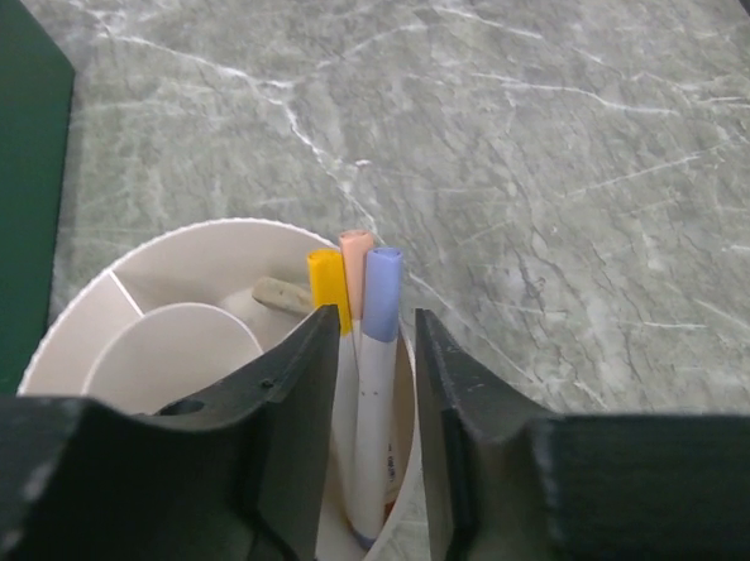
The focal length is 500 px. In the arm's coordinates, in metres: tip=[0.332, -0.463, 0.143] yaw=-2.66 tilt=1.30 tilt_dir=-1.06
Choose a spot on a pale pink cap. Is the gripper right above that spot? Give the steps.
Pale pink cap: at (354, 241)
Spot straight below the gripper: (384, 331)
Gap right in the image ~ -0.009 m
Gap up in the image ~ 0.027 m
Image right, in the arm's axes = (cos(yaw), sin(yaw)) = (cos(-2.66), sin(-2.66)) = (-0.886, -0.463)
Image up, in the arm's axes = (-sin(yaw), cos(yaw)) = (0.463, -0.886)
Move = gap right * image right + gap up * image up = -0.009 * (-0.886, -0.463) + 0.027 * (0.463, -0.886) = (0.020, -0.020) m
New position = tip + move = (0.332, -0.463) + (0.020, -0.020) = (0.352, -0.483) m
Length of the move = sqrt(0.020**2 + (-0.020)**2) = 0.028 m
Lined up (within 0.02 m)? 0.028 >= 0.02, so no
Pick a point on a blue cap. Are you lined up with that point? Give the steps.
Blue cap: at (382, 263)
Spot straight below the gripper: (384, 331)
Gap right in the image ~ 0.001 m
Gap up in the image ~ 0.019 m
Image right, in the arm's axes = (cos(yaw), sin(yaw)) = (cos(-2.66), sin(-2.66)) = (-0.886, -0.463)
Image up, in the arm's axes = (-sin(yaw), cos(yaw)) = (0.463, -0.886)
Move = gap right * image right + gap up * image up = 0.001 * (-0.886, -0.463) + 0.019 * (0.463, -0.886) = (0.008, -0.017) m
New position = tip + move = (0.332, -0.463) + (0.008, -0.017) = (0.340, -0.480) m
Length of the move = sqrt(0.008**2 + (-0.017)**2) = 0.019 m
Lined up (within 0.02 m)? 0.019 < 0.02, so yes
